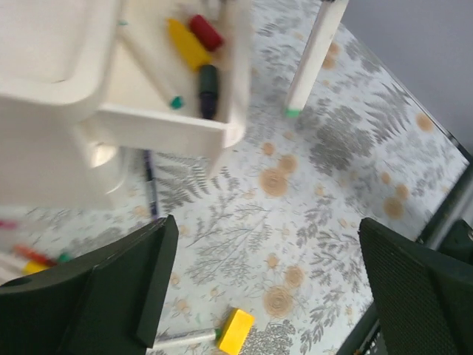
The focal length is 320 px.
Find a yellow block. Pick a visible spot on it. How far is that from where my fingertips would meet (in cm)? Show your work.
Where the fingertips would meet: at (266, 221), depth: about 14.9 cm
Yellow block: at (240, 321), depth: about 38.6 cm
Ahead = object depth - fingertip depth = 38.6 - 14.9 = 23.7 cm
Right of the fingertips: about -3.5 cm
Down from the fingertips: about 15.2 cm
Straight-line distance = sqrt(ahead^2 + right^2 + down^2) = sqrt(23.7^2 + (-3.5)^2 + 15.2^2) = 28.4 cm
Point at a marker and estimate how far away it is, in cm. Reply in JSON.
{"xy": [18, 260], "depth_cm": 34.5}
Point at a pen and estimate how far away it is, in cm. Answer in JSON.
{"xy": [151, 185], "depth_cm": 42.5}
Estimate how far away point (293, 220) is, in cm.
48.0
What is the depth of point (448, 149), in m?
0.644
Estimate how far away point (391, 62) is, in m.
0.667
